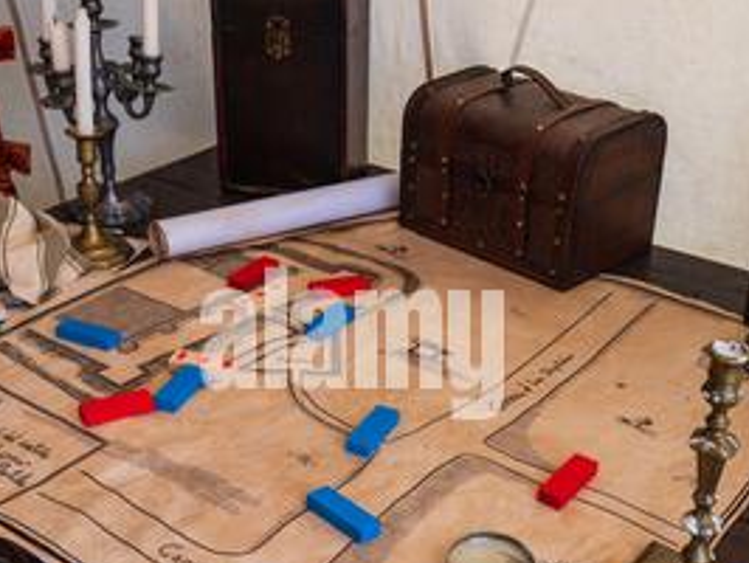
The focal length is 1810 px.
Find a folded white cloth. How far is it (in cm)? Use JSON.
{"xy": [9, 251], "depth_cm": 197.4}
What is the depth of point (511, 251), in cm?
198.2
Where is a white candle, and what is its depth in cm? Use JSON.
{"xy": [83, 74], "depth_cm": 195.4}
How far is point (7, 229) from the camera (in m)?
1.993
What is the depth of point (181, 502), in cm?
165.1
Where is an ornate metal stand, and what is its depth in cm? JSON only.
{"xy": [696, 558], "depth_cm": 151.7}
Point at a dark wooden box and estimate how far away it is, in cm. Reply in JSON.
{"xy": [530, 173], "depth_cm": 191.3}
